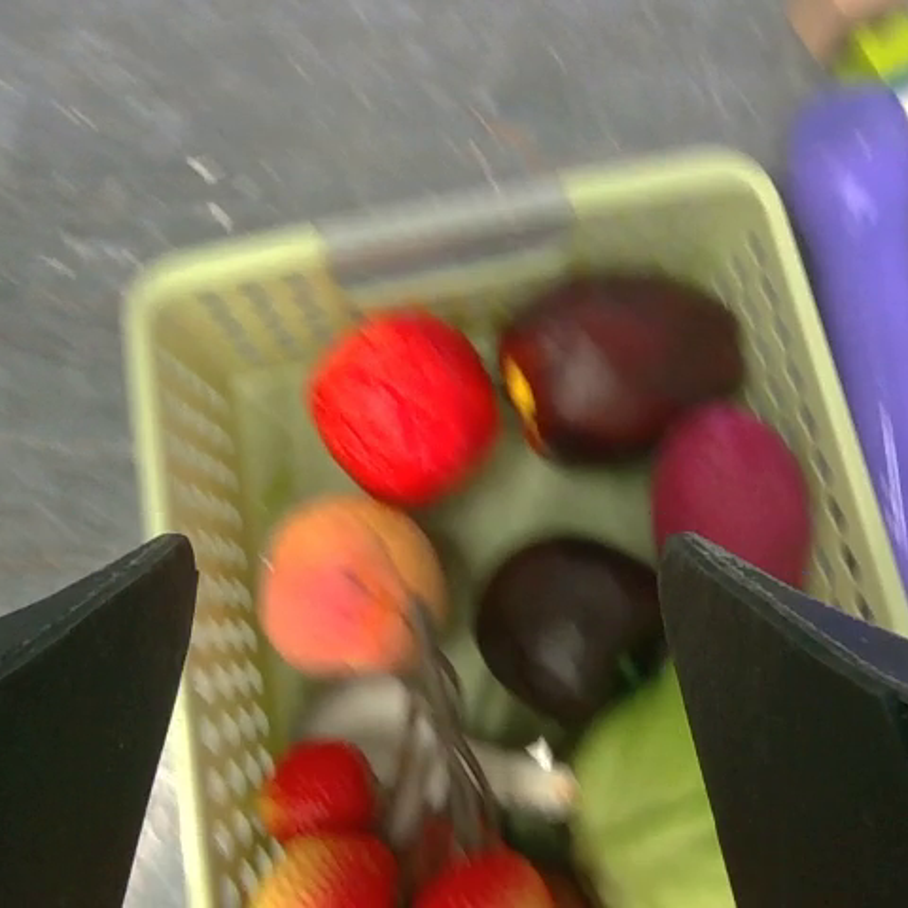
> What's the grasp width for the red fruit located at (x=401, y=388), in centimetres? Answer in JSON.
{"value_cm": 6.1}
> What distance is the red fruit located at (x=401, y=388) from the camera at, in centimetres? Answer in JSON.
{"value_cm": 27.0}
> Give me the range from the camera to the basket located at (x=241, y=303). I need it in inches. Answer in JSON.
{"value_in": 10.9}
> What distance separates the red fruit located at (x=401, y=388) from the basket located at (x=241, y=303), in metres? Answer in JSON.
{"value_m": 0.063}
